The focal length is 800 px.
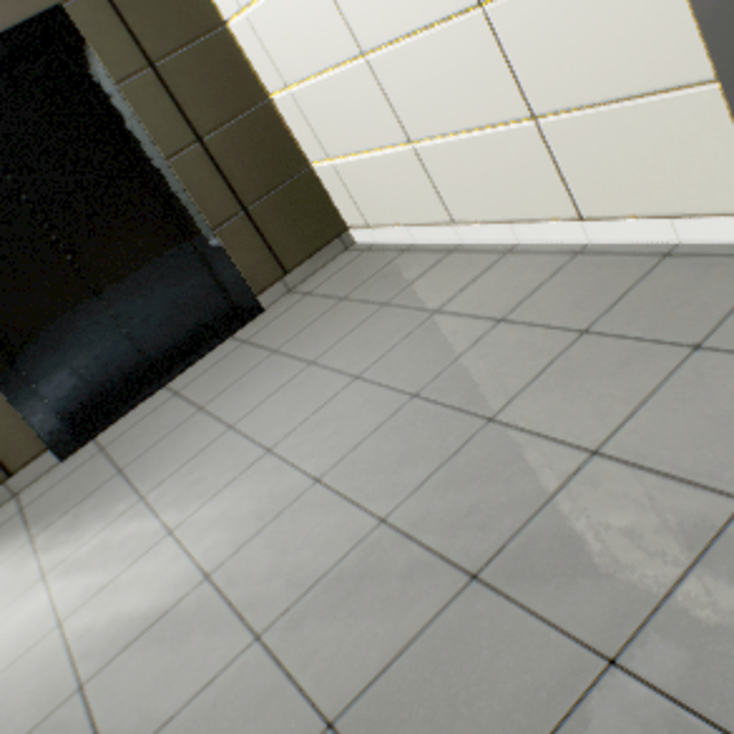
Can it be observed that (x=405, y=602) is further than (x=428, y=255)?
No

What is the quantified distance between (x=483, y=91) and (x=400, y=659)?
2.39 meters

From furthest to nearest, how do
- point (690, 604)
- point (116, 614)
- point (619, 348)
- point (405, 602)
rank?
point (116, 614), point (619, 348), point (405, 602), point (690, 604)

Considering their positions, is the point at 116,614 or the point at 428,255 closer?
the point at 116,614

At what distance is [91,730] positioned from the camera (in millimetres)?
2506

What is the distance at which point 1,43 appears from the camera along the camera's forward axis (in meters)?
4.34

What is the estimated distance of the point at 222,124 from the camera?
4968 mm

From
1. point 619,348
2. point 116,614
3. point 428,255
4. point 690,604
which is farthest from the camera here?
point 428,255

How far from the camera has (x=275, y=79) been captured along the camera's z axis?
16.0ft

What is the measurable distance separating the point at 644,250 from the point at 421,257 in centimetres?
159

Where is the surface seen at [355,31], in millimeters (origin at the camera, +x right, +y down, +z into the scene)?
(-46, -1661, 3864)

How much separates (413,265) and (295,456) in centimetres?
160

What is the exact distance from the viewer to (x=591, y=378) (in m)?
2.60

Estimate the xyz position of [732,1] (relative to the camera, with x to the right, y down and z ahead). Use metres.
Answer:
(1.07, -1.06, 2.21)

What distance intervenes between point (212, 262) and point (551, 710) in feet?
12.6

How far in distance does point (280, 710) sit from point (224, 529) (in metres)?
1.04

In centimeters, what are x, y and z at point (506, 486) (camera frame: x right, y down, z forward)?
(42, 34, 238)

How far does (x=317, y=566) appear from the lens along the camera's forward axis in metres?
2.56

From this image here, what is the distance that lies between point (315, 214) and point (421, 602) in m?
3.60

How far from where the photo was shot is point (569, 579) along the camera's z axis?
1.95 meters

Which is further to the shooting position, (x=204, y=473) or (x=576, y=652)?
(x=204, y=473)

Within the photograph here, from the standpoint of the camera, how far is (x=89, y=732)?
98.4 inches

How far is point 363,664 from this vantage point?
6.90 feet
